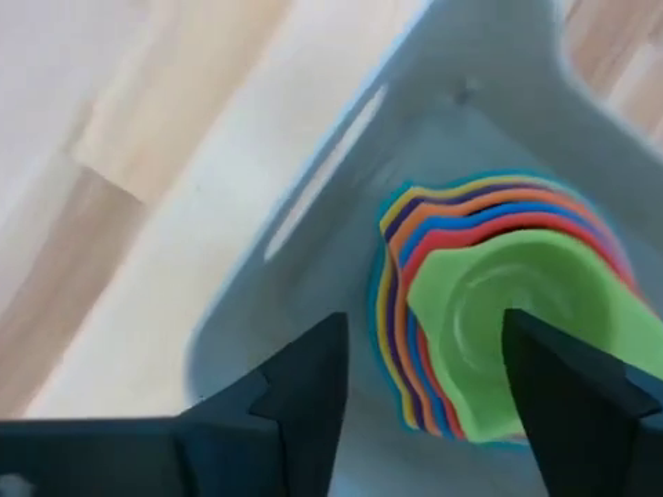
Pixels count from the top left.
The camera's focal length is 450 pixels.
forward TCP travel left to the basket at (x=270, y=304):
0.065m
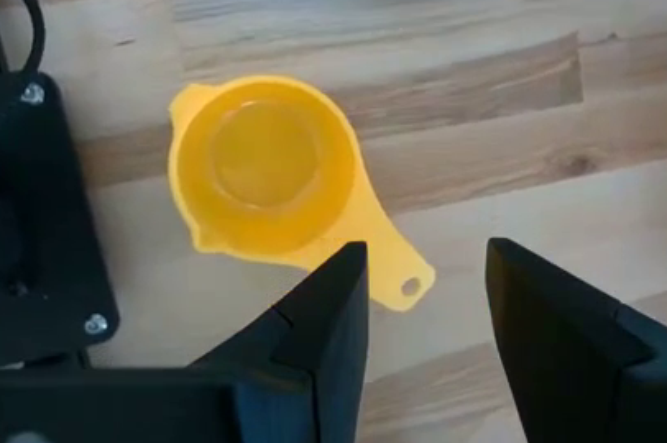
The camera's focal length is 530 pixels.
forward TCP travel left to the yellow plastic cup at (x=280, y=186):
0.156m
